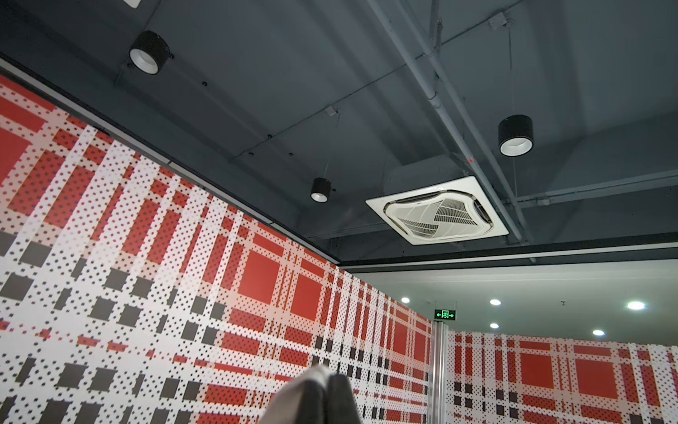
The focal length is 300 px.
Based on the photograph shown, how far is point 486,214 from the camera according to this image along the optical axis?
2584mm

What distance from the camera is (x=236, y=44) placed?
8.446 ft

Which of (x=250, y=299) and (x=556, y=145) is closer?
(x=250, y=299)

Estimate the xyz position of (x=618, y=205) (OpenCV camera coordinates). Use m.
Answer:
(2.563, -0.052, 2.928)

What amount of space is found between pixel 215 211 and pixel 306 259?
0.666 ft

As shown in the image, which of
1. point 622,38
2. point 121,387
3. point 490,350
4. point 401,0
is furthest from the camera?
point 622,38

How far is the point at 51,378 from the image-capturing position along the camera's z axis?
30.0cm

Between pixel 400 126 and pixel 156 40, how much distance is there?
2.093 metres

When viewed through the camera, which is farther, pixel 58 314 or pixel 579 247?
pixel 579 247

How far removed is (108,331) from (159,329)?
0.183 ft

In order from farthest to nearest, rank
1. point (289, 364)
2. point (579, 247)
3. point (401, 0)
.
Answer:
point (579, 247) → point (401, 0) → point (289, 364)

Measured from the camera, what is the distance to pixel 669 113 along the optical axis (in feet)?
8.052

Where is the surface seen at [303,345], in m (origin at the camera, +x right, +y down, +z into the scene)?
(-0.066, 0.234, 0.561)

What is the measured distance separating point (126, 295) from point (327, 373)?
0.375 metres

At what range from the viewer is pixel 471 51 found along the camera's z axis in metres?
2.313

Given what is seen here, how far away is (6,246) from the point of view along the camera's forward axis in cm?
29.0

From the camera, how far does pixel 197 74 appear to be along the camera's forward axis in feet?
9.516

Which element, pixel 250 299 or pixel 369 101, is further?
pixel 369 101

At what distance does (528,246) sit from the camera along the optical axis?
9.563 ft

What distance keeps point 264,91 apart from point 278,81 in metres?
0.208

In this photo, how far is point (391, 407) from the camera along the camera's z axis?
29.19 inches

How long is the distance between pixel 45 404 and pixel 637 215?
152.31 inches

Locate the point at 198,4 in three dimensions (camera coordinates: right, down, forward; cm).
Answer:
(-108.9, -149.3, 233.8)
